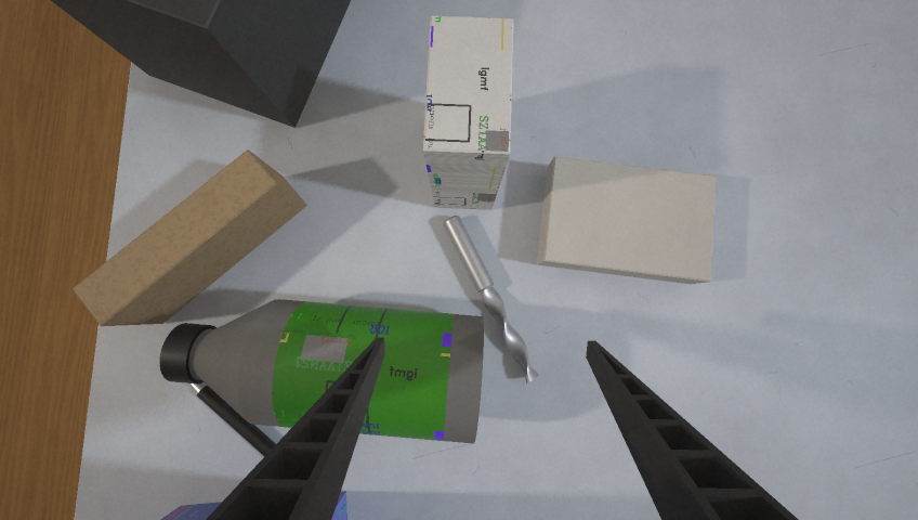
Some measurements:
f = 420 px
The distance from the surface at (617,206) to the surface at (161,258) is 24.3 cm.
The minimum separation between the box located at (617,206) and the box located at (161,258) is 14.5 cm.
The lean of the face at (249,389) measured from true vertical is 73 deg.
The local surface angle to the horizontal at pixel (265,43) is 90 deg.
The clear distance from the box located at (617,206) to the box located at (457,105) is 3.1 cm.
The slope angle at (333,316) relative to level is 55 deg.
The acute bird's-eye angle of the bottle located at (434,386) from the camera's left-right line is 5 deg.
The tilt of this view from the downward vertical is 7 deg.
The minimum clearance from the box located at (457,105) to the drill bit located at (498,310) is 0.6 cm.
